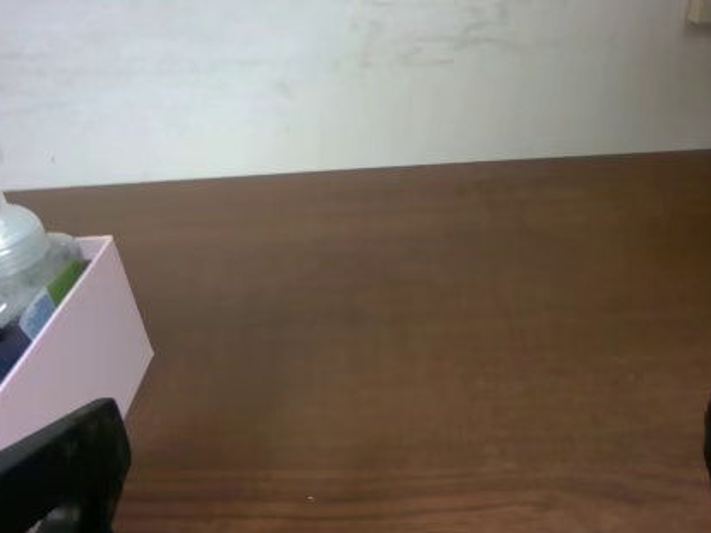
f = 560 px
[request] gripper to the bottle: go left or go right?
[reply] left
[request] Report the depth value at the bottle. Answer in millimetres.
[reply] about 262 millimeters
